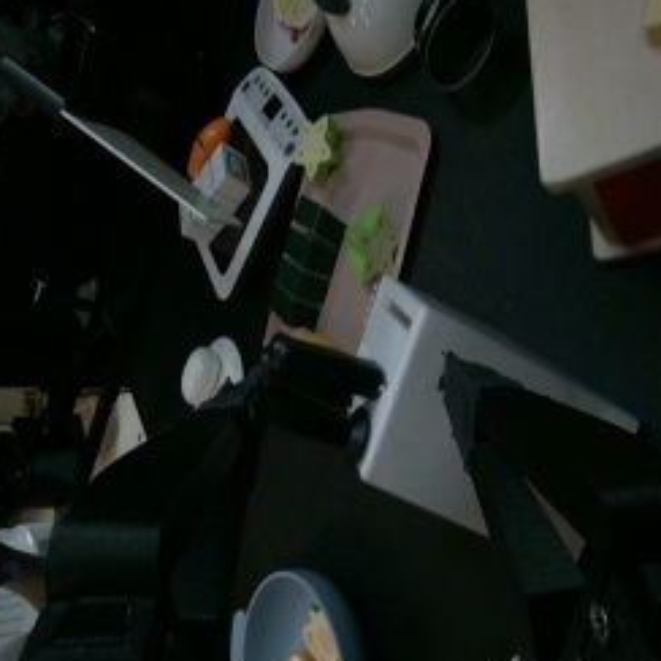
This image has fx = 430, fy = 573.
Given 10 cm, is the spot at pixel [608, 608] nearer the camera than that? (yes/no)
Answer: Yes
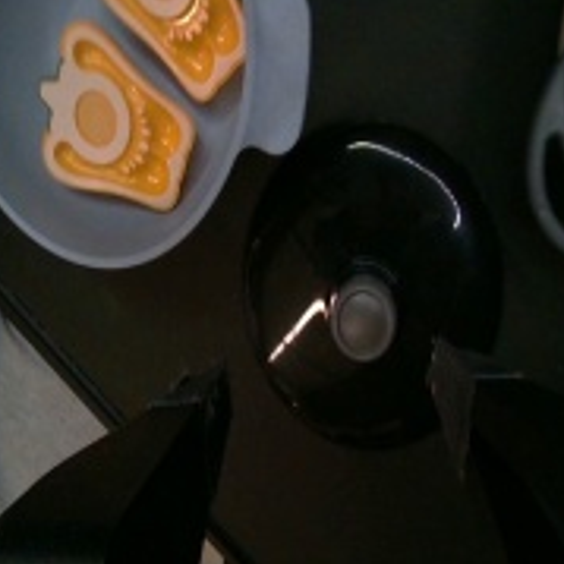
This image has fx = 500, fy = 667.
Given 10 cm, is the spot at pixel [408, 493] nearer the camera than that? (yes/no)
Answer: No
